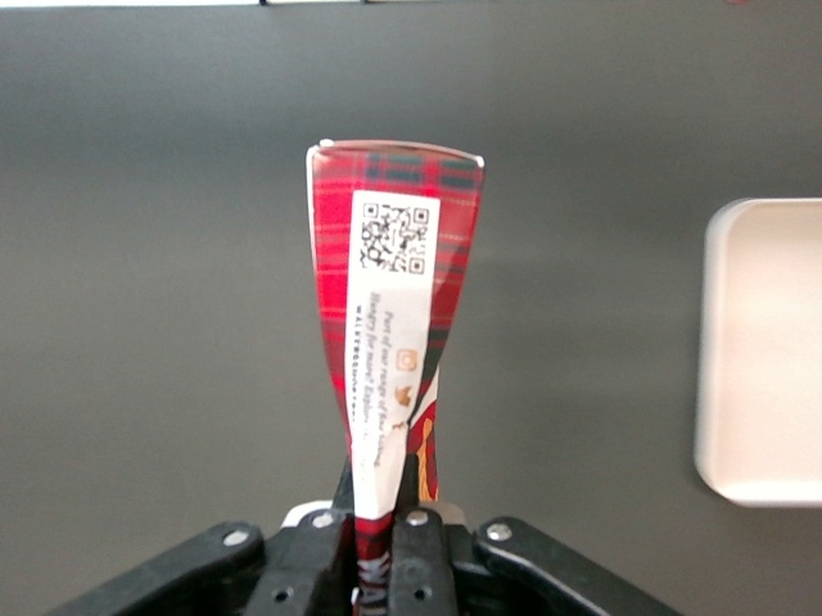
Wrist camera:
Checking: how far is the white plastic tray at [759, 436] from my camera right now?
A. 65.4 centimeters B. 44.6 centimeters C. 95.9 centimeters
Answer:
B
